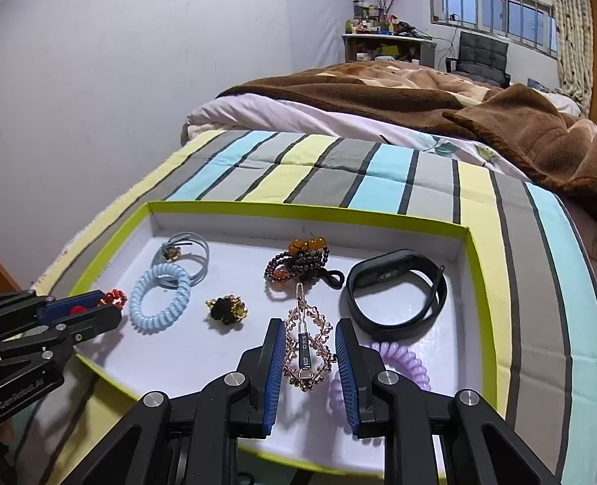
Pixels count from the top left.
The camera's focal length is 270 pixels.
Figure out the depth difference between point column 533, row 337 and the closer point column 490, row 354 ~0.023 m
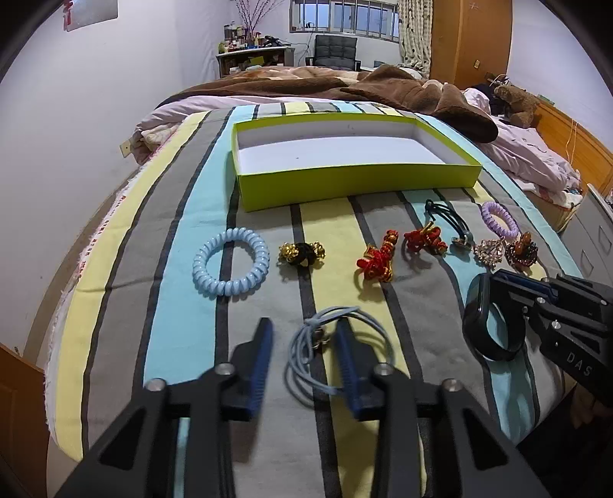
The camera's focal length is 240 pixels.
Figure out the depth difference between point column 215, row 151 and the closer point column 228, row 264 ~0.112 m
